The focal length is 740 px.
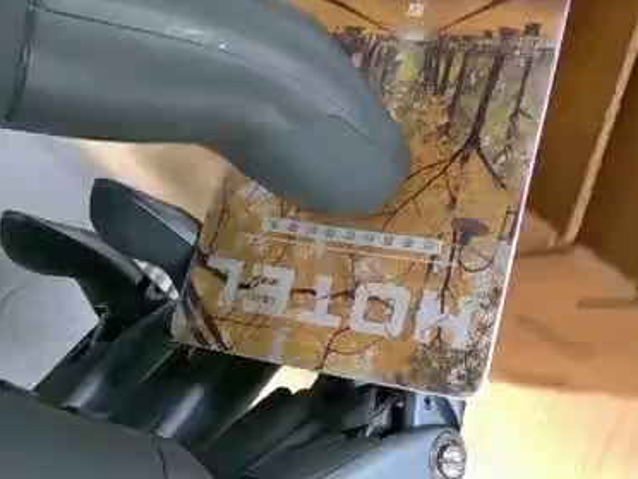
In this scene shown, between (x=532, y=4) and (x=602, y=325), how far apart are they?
0.393ft

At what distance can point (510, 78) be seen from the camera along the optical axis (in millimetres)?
119

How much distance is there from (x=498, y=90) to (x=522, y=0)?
0.02 metres

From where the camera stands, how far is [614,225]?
0.695ft

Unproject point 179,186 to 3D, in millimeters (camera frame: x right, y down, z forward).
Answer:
(-43, -16, 240)

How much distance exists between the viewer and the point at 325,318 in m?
0.12

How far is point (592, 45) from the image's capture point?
0.22 metres

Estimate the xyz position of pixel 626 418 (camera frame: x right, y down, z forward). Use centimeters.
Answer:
(16.1, 9.3, 36.7)

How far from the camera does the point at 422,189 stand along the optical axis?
120 mm

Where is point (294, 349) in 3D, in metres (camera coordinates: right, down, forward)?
(-0.004, 0.018, 0.122)

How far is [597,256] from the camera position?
20.8cm

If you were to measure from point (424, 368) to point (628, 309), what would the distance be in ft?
0.35

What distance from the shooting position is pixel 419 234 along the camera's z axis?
11.8 centimetres

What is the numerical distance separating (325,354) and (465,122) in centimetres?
4.4

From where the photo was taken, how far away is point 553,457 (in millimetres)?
330

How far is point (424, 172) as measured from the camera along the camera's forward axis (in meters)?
0.12
